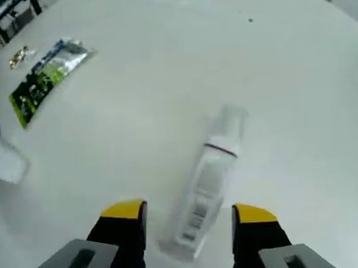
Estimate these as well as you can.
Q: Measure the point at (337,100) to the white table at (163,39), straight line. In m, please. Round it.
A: Approx. 0.27 m
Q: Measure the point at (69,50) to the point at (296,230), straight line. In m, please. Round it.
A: Approx. 0.38 m
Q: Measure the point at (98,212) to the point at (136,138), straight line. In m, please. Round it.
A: Approx. 0.08 m
